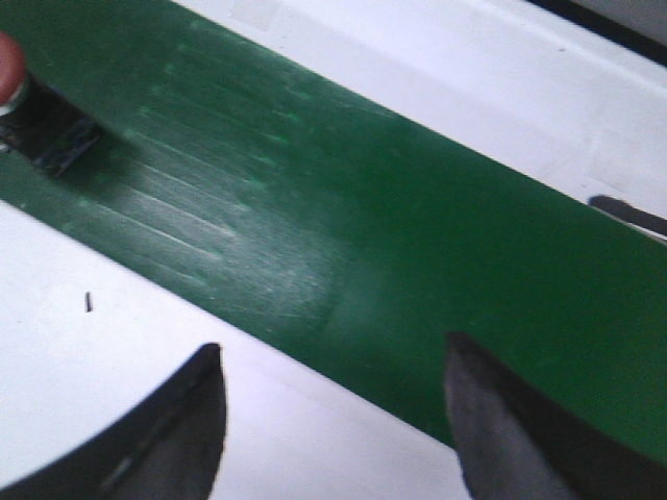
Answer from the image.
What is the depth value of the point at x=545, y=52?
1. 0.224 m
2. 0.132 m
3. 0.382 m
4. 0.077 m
3. 0.382 m
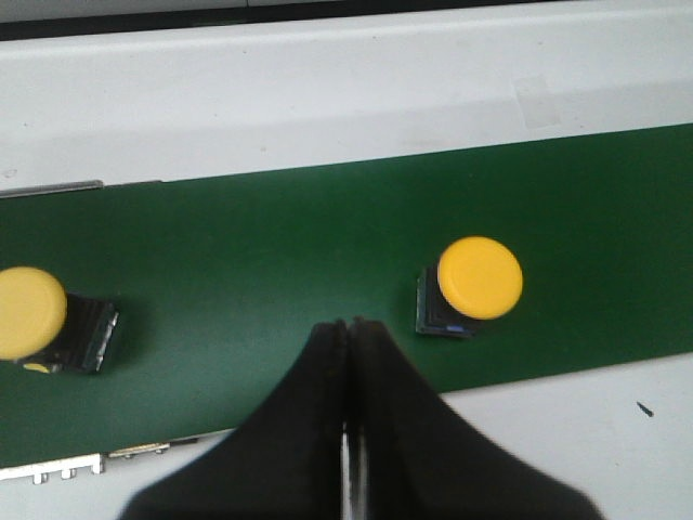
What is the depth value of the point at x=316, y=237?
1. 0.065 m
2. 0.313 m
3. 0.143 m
2. 0.313 m
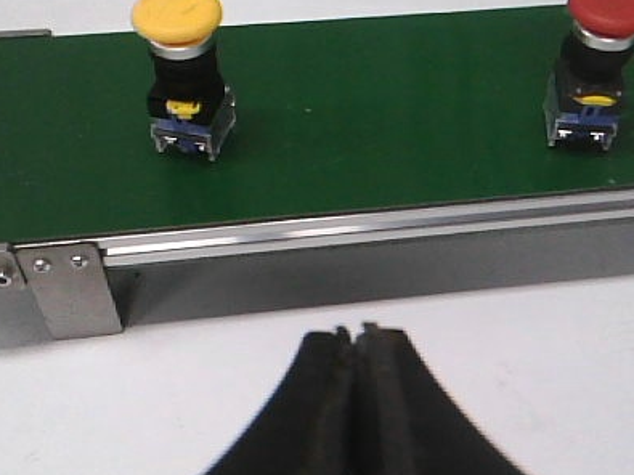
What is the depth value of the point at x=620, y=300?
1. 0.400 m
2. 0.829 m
1. 0.400 m
